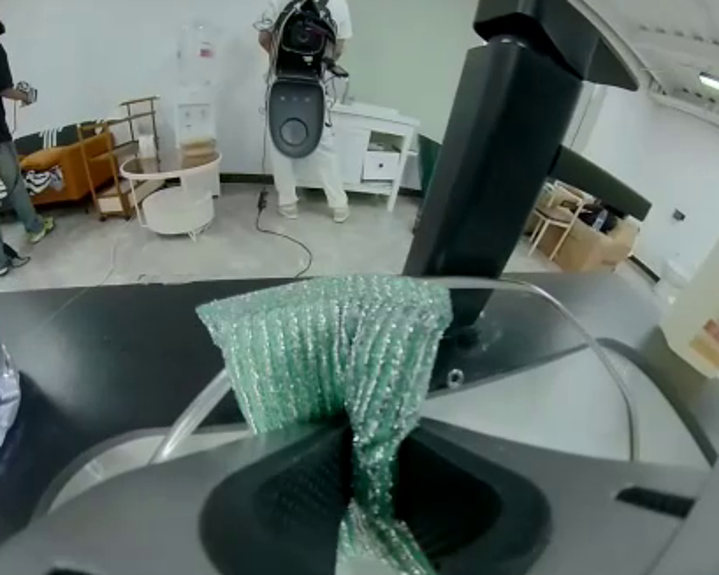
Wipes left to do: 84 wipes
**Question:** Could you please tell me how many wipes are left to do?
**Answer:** There are 84 wipes left to do.

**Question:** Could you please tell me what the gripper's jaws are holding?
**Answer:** A sparkly green scouring cloth is held between the gripper's jaws.

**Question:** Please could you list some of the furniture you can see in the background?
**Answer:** Orange sofa, round table, white cabinet, wooden chair

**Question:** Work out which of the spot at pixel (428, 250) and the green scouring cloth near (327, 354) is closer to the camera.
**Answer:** The green scouring cloth near (327, 354).

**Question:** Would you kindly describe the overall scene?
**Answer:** A gripper holds a shiny green cloth in front of a dark counter with a sink and a tall black post. Behind it is a white-walled room with a person in white wearing equipment on their back, and part of another person at the left edge. An orange sofa, a round table, a water dispenser and a white cabinet are also in the room.

